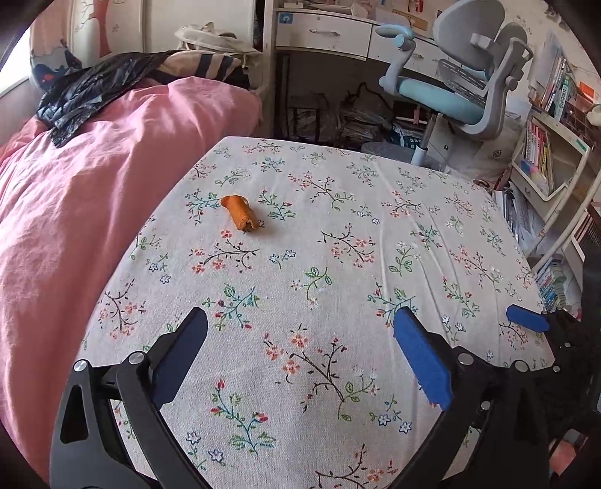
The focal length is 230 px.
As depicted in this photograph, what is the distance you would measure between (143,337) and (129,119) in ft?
1.348

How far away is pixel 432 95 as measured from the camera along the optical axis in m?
0.487

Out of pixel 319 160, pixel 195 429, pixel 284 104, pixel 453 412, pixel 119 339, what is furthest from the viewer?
pixel 284 104

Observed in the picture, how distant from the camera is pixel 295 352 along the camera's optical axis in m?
0.144

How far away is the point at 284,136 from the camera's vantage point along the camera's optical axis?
124.7 centimetres

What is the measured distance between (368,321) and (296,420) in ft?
0.296

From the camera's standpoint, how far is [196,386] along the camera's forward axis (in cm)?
11.8

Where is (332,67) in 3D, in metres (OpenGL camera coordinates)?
(0.219, 1.144, -1.170)

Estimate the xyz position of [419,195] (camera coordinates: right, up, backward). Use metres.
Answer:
(0.164, 0.067, -0.282)

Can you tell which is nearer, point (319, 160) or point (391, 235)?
point (391, 235)

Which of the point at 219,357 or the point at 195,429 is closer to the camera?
the point at 195,429

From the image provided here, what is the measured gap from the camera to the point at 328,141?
4.175 ft

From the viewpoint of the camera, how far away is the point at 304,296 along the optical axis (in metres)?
0.174

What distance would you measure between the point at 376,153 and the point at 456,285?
852 millimetres

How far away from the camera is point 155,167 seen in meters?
0.242

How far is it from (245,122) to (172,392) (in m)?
0.504

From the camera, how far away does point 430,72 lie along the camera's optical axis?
727mm

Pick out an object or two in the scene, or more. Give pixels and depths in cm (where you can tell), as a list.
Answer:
- pink quilt (75,196)
- floral-clothed bench (338,263): 19.7 cm
